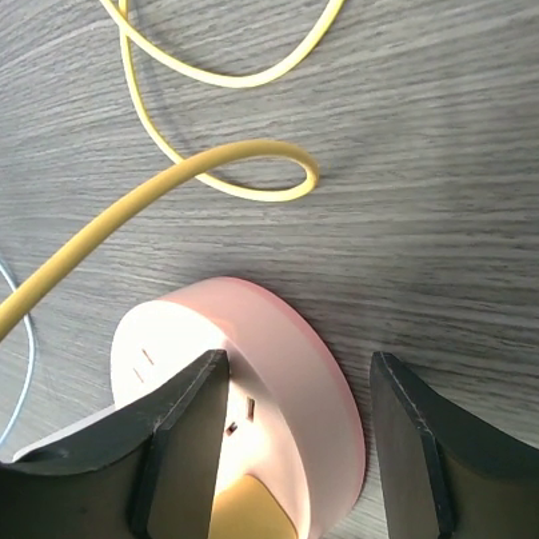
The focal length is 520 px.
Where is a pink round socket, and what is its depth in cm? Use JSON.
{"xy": [294, 431], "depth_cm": 14.1}
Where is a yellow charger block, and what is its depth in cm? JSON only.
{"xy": [251, 534], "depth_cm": 14.4}
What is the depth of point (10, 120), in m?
0.256
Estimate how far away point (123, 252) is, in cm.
22.4
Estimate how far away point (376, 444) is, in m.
0.133
